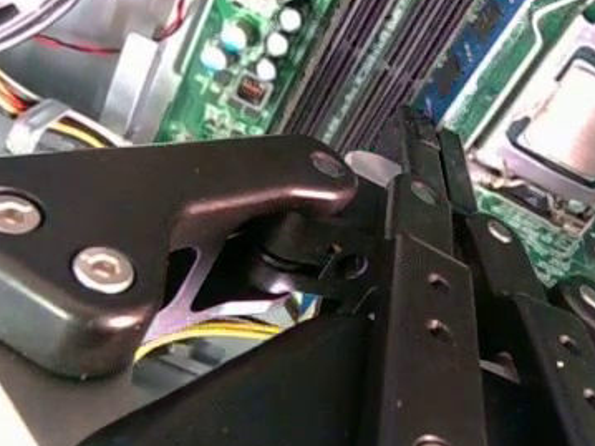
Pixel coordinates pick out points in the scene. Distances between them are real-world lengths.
If I drew a straight line from the spot at x=575, y=155 to the spot at x=451, y=413, how long would it be? Answer: My estimate is 15.3cm.
If I drew a straight line from the spot at x=108, y=227 to the spot at x=547, y=181, how long would it be? Answer: My estimate is 16.4cm.
If I drew a straight line from the spot at x=519, y=211 to the spot at x=335, y=370, how long would it be? Answer: My estimate is 15.9cm.
Of the spot at x=575, y=155 and the spot at x=451, y=413, which lies nearer to the camera? Answer: the spot at x=451, y=413
I'd like the distance from the camera to the spot at x=108, y=227. Answer: 8.4cm.
What's the distance to the spot at x=547, y=181 from the camera position? Answer: The camera is 20.8cm from the spot at x=547, y=181.
What's the range from the camera to the spot at x=335, y=370? Answer: Approximately 8.2cm.
